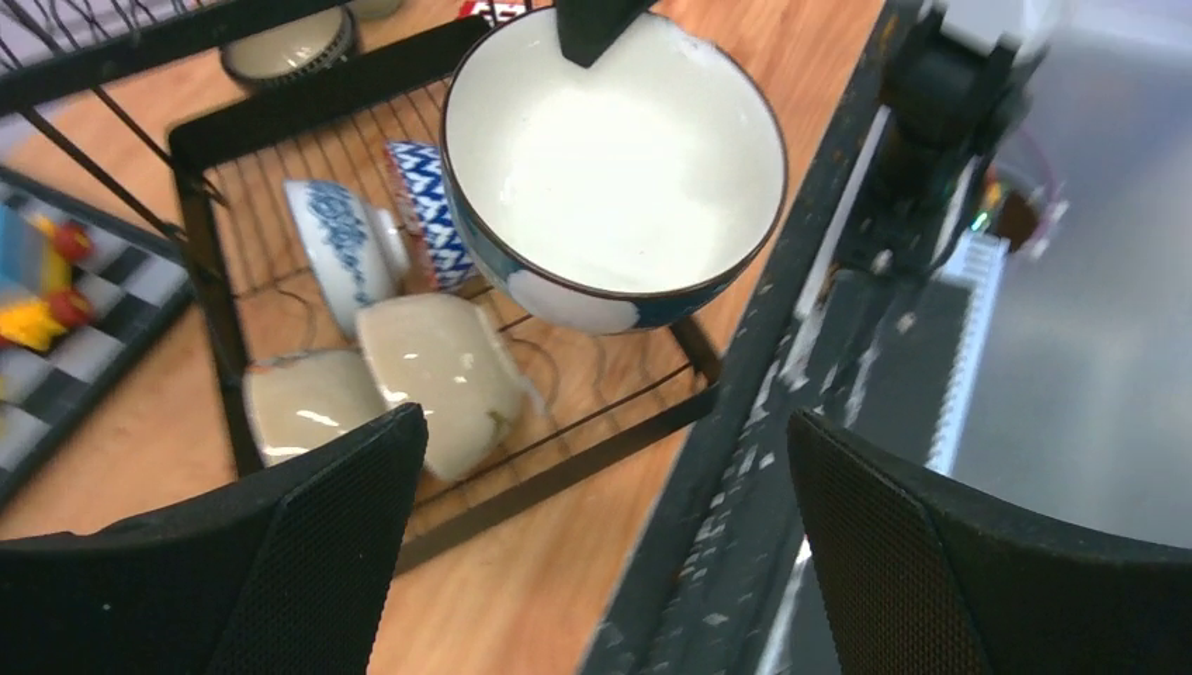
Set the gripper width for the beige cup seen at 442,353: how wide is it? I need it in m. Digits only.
0.070
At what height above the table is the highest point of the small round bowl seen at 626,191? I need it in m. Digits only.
0.267
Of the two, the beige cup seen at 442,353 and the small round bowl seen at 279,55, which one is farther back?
small round bowl
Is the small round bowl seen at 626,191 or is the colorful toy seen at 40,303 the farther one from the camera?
colorful toy
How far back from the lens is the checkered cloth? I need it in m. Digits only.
0.477
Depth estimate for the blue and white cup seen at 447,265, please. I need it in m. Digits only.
0.398
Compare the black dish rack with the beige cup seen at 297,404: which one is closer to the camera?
beige cup
